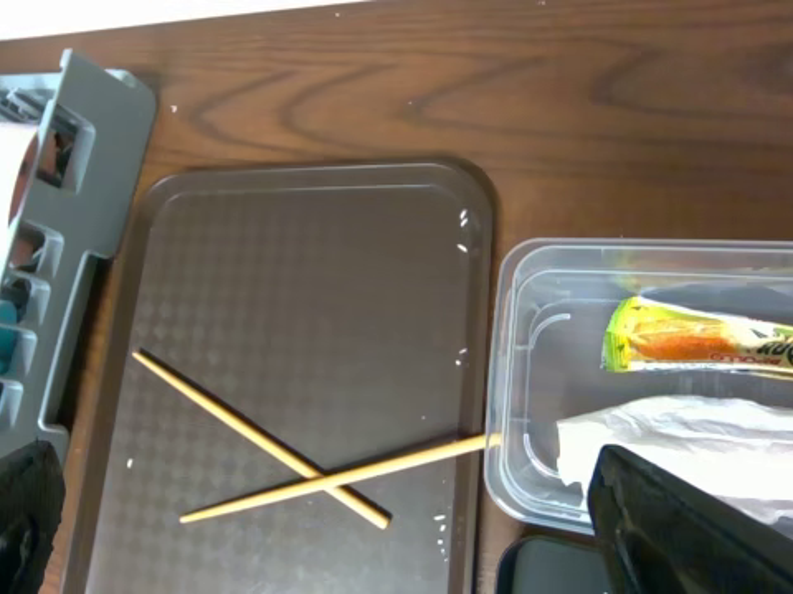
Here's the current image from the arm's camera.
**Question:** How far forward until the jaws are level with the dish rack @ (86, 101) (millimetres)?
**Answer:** It's 380 mm.

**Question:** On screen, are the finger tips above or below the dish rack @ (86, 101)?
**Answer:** In the image, the finger tips are below the dish rack @ (86, 101).

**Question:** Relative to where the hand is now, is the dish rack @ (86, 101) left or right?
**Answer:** Left, judging by the image.

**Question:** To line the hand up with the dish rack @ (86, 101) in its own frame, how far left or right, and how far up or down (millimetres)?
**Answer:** Go 189 mm to the left and 35 mm up.

